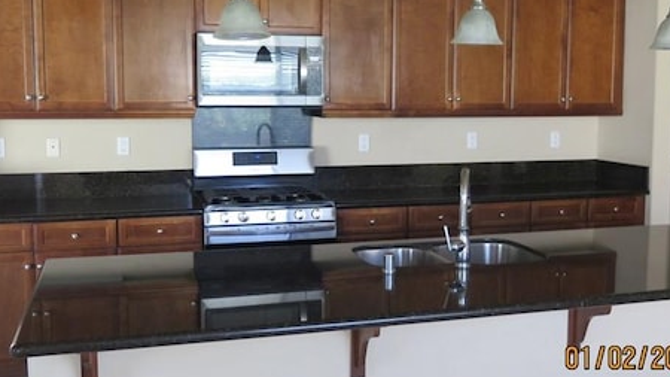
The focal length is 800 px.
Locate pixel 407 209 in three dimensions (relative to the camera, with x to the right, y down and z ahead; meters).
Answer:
(0.41, 0.12, 4.55)

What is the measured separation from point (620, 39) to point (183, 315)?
3829 mm

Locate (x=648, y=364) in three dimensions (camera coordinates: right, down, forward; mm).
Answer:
(1130, 634, 2843)

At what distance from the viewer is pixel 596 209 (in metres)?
4.87

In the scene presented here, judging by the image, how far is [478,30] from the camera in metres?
2.84

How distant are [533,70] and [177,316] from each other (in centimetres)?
337

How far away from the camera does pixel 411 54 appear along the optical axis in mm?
4716

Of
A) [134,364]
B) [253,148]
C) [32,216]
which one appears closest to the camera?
[134,364]

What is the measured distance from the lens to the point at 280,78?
448 centimetres

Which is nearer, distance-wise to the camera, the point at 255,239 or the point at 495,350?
the point at 495,350

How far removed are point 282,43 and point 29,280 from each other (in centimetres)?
180

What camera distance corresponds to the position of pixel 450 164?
5.22m

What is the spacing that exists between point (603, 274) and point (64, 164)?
10.3ft

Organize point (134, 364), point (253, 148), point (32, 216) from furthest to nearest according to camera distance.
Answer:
point (253, 148) > point (32, 216) > point (134, 364)

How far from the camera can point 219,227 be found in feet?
13.8

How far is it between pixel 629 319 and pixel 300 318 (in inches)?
51.0

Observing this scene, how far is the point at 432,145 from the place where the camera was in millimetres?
5178

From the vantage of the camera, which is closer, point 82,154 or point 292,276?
point 292,276

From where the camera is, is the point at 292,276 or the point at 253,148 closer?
the point at 292,276

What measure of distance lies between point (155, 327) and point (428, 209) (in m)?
2.66

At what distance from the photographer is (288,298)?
2.40 metres

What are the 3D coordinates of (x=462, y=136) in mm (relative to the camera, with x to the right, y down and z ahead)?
(840, -344, 5228)

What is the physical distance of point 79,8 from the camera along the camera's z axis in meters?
4.25
